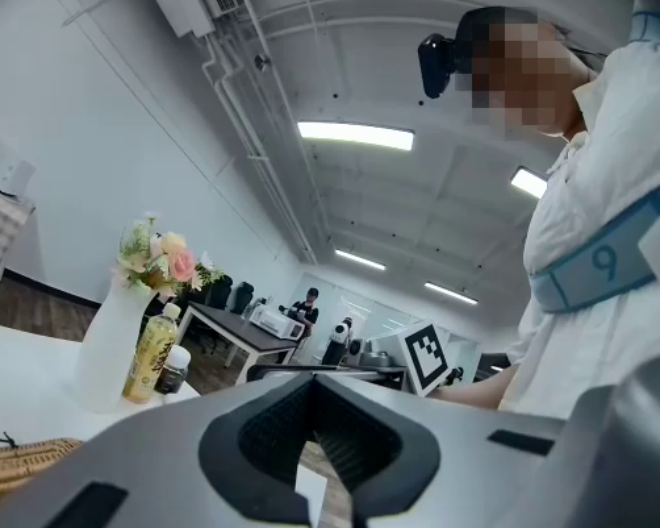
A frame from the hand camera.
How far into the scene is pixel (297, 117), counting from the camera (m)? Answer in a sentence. The distance between the camera and pixel (297, 117) comes out to 2.72 meters.
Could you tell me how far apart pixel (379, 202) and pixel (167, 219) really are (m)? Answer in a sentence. Measured point to point, pixel (379, 202) and pixel (167, 219) are 3.51 meters apart.
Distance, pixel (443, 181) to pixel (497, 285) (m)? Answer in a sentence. The direct distance between pixel (443, 181) and pixel (497, 285) works out to 3.26 meters.
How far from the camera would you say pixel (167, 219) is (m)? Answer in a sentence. Relative to the camera, pixel (167, 219) sits at a depth of 1.98 meters.
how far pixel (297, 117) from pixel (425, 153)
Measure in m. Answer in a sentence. A string stretched from pixel (297, 117) to pixel (425, 153) would measure 1.94 meters.
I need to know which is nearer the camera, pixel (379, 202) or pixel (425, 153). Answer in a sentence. Comparing pixel (379, 202) and pixel (425, 153), the smaller distance from the camera belongs to pixel (425, 153).
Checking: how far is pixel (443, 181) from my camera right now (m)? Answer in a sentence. The distance from the camera to pixel (443, 181) is 2.73 meters.
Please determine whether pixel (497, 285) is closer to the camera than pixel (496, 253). No
